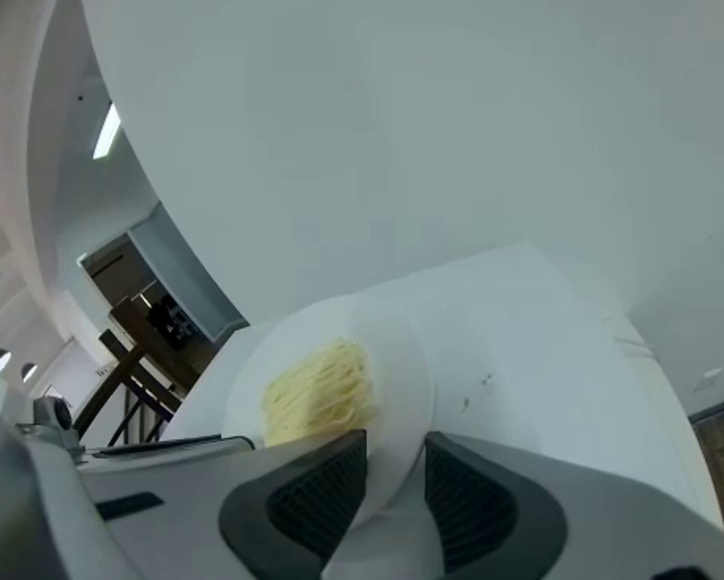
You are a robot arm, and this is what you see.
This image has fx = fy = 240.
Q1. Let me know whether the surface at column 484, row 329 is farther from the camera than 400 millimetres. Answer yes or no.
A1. no

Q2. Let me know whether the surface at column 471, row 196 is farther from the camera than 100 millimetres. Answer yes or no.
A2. yes

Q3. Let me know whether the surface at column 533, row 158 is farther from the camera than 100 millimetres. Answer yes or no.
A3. yes

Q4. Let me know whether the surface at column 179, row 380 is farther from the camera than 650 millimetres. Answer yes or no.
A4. yes

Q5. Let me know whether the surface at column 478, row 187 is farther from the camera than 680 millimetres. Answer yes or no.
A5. no

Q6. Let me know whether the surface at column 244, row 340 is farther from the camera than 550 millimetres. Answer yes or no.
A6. no

